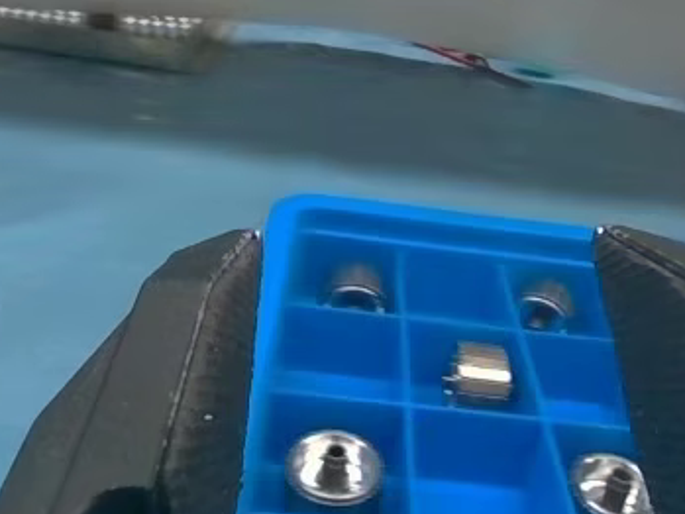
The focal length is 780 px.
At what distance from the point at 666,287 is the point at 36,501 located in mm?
66

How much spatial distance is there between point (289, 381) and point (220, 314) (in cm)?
24.0

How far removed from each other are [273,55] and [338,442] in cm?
56.8

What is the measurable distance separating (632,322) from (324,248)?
0.924ft

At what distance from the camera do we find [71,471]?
65 millimetres

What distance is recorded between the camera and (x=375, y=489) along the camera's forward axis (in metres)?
0.267

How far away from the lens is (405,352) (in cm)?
31.6

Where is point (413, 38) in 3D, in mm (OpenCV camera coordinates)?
(73, -224, 773)

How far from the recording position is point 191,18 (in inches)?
29.41

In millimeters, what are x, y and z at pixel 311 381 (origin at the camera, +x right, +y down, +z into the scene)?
(-12, 50, 320)

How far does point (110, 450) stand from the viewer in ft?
0.216

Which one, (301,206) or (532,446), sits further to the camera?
(301,206)

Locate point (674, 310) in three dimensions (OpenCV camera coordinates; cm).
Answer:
(3.6, 0.6, 8.3)

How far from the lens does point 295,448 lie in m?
0.277

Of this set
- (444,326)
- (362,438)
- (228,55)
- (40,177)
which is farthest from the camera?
(228,55)

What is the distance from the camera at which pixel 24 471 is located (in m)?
0.066

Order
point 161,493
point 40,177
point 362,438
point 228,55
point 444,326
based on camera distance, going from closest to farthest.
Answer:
point 161,493 → point 362,438 → point 444,326 → point 40,177 → point 228,55

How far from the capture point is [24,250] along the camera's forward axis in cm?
40.9

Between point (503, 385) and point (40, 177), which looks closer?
point (503, 385)

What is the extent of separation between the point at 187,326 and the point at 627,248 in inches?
2.16

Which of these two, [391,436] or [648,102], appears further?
[648,102]

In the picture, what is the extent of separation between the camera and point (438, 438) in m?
0.284
